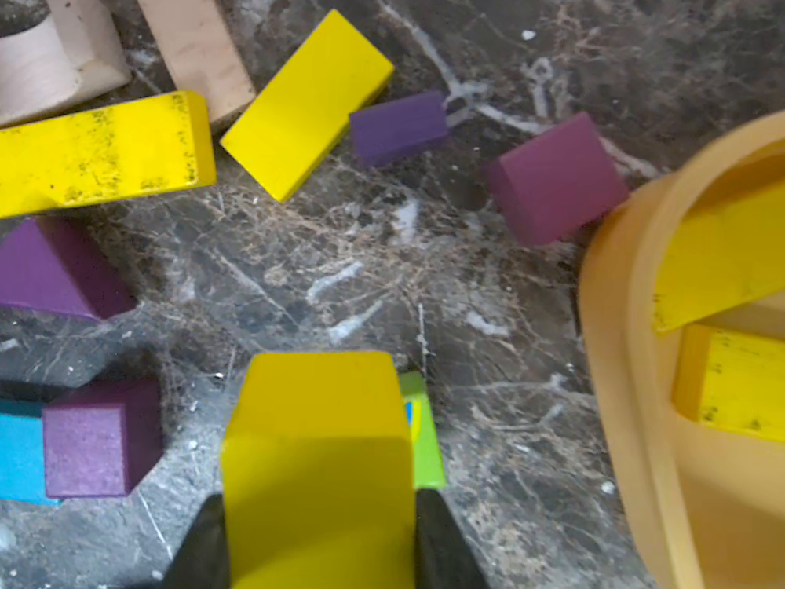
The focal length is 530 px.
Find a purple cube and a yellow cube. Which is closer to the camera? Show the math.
Purple cube: pixel (553, 182), depth ≈ 16.5 cm
Yellow cube: pixel (317, 457), depth ≈ 8.0 cm
Depths: 8.0 < 16.5
Answer: yellow cube
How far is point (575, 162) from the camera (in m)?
0.164
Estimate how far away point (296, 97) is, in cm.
18.7
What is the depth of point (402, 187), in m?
0.198
